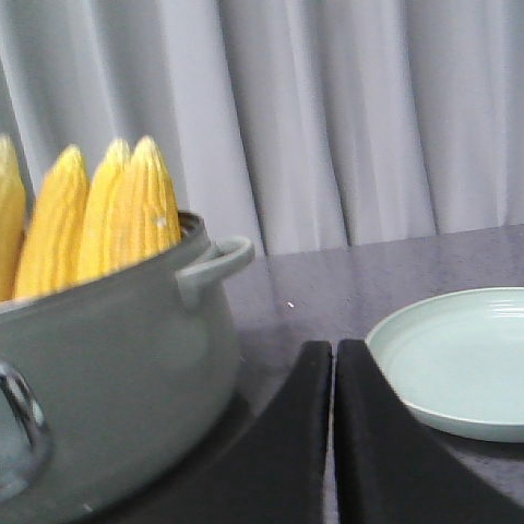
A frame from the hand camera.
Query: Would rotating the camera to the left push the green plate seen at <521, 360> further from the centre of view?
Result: Yes
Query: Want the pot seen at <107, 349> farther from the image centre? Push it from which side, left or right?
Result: Right
